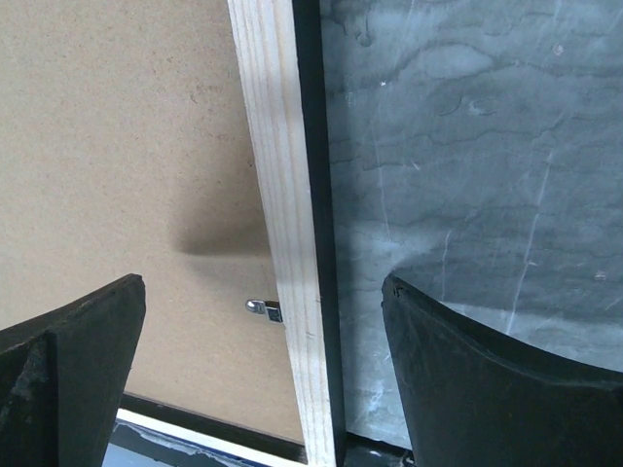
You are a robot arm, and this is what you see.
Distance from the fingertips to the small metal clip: 3.6 cm.
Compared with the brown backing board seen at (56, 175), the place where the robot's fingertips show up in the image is lower.
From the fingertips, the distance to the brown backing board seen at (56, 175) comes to 10.5 cm.
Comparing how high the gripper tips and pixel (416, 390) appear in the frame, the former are higher.
